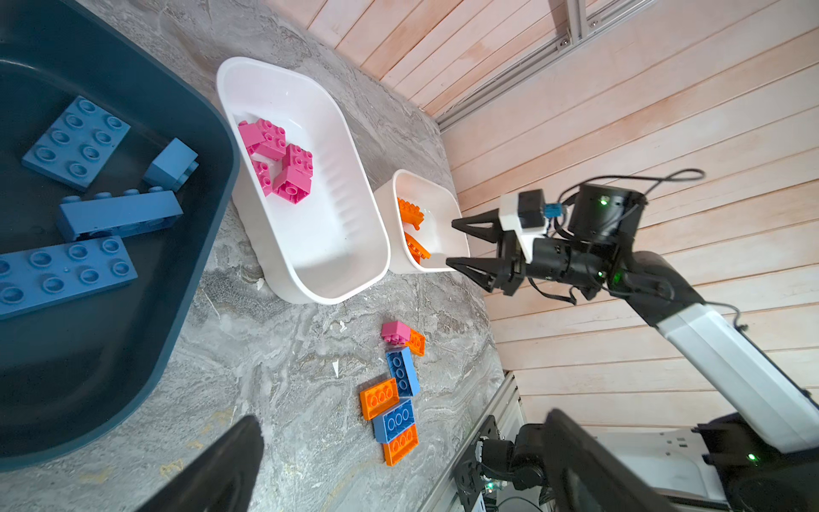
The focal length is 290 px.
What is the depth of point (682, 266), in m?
0.623
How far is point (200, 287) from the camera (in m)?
0.261
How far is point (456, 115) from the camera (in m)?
0.844
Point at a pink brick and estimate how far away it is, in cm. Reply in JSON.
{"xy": [291, 184], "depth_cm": 33.6}
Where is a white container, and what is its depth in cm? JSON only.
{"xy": [439, 237], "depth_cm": 63.5}
